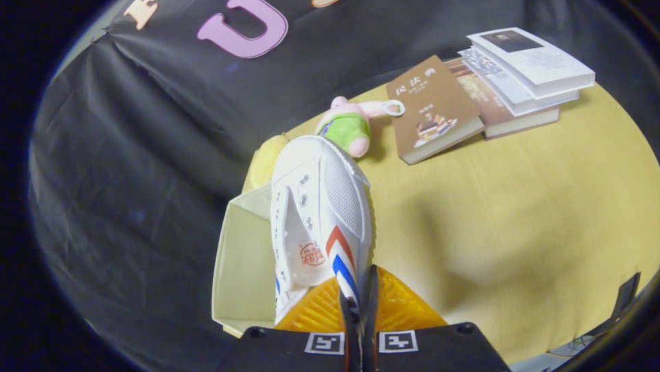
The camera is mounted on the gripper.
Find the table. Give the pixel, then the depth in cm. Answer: (532, 218), 22.7 centimeters
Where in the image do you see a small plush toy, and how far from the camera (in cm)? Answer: (347, 126), 42.8 centimeters
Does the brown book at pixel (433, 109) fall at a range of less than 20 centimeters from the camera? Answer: No
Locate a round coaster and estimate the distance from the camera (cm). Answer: Not in the image
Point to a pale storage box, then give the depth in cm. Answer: (244, 267), 38.5 centimeters
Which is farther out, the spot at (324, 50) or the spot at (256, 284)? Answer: spot at (324, 50)
